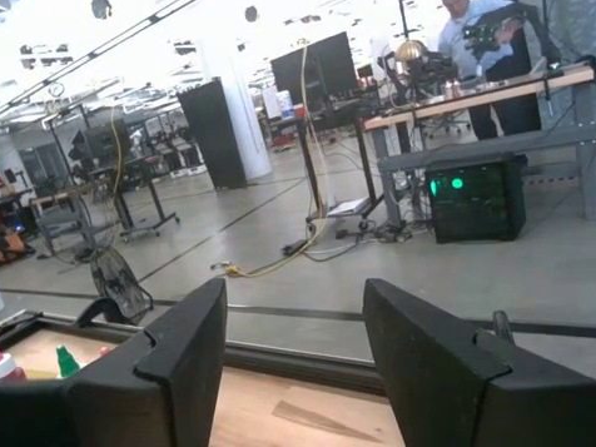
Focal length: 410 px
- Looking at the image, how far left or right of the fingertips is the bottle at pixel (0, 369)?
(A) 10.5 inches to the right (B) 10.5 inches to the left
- (B)
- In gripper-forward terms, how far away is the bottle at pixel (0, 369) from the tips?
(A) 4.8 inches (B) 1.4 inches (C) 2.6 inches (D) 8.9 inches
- (D)
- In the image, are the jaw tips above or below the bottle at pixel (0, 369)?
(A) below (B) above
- (B)
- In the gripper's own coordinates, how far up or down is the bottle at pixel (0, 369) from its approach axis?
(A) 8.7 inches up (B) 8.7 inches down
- (B)
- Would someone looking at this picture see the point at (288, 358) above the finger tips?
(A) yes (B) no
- (B)
